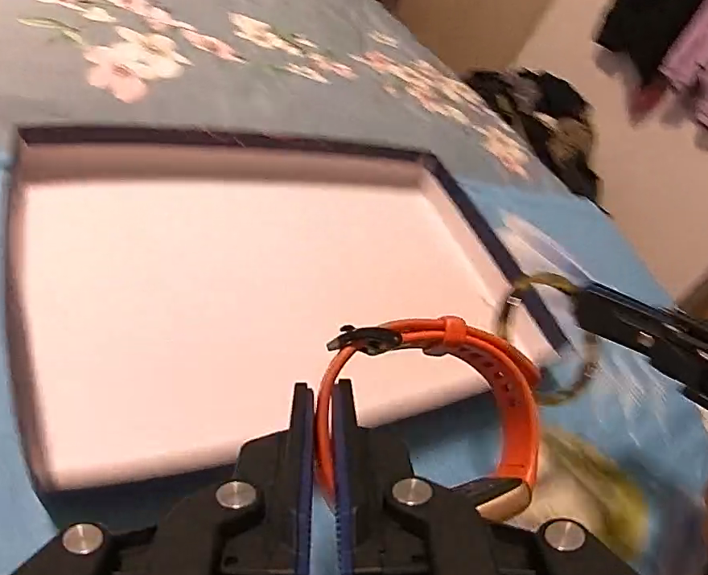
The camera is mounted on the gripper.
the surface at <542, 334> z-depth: 30.8 cm
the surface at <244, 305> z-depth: 23.9 cm
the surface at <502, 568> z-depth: 6.7 cm
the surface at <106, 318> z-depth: 19.8 cm
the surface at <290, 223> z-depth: 29.2 cm
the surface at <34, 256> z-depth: 19.7 cm
